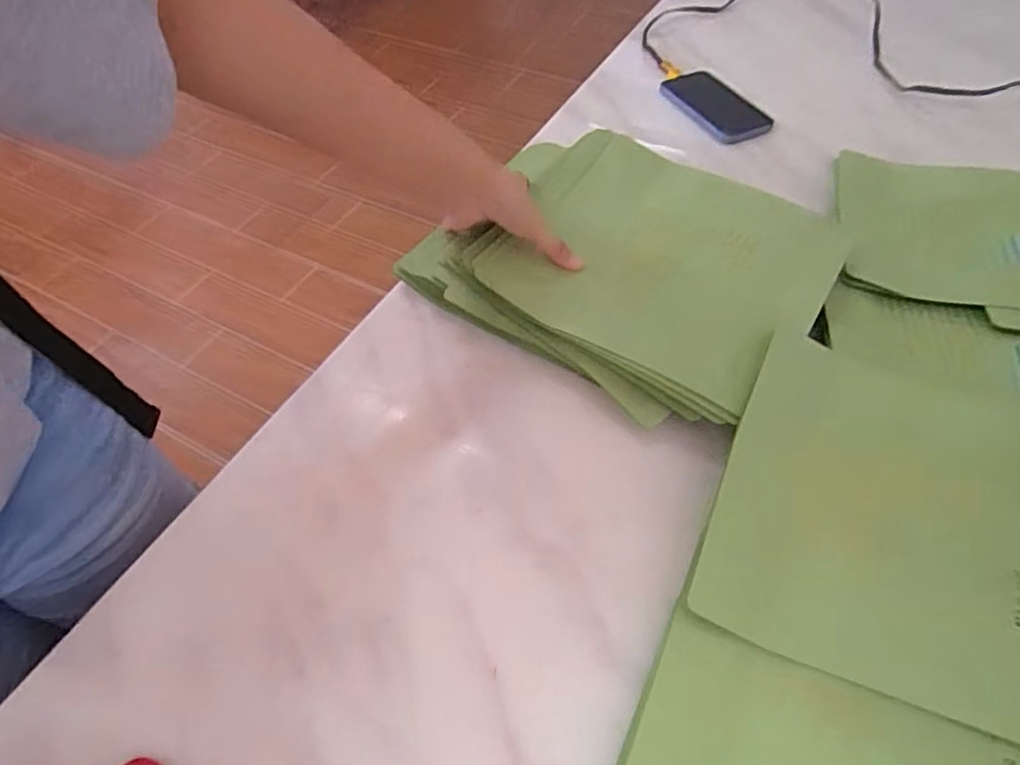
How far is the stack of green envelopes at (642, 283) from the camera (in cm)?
53.3
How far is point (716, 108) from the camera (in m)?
0.726
